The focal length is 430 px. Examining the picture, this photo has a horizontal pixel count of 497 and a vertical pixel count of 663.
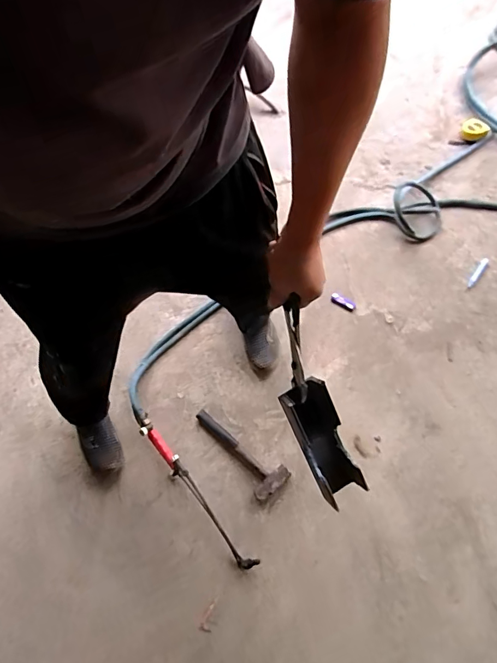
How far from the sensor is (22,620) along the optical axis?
42.40 inches

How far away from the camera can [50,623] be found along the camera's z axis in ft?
3.49

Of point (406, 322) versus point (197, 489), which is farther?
point (406, 322)

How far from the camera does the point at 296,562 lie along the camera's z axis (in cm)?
113.7

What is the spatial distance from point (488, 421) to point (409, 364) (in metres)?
0.27

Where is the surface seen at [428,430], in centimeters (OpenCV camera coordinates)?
(52.3, 28.8, 125.7)

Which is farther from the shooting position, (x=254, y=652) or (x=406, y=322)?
(x=406, y=322)

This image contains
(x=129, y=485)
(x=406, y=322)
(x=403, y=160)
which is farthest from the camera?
(x=403, y=160)

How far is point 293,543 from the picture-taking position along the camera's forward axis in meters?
1.16

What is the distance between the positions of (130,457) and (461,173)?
1.48 metres

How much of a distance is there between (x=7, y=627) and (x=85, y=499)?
0.33 metres

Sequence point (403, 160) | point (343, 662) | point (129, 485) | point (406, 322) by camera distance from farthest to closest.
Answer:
point (403, 160) → point (406, 322) → point (129, 485) → point (343, 662)

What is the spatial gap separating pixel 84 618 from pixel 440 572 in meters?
0.90

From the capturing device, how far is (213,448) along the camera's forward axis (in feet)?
4.06

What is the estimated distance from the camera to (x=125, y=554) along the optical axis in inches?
44.16

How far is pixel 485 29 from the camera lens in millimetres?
1743

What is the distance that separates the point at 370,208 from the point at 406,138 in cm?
35.9

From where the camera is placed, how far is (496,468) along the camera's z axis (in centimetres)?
121.5

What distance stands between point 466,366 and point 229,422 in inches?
29.20

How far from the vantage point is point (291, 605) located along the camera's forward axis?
43.42 inches

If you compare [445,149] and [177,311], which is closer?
[177,311]

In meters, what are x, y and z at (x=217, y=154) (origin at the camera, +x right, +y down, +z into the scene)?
(-0.039, -0.218, 0.533)

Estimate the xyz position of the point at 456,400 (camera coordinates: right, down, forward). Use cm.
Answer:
(61.7, 20.5, 128.5)
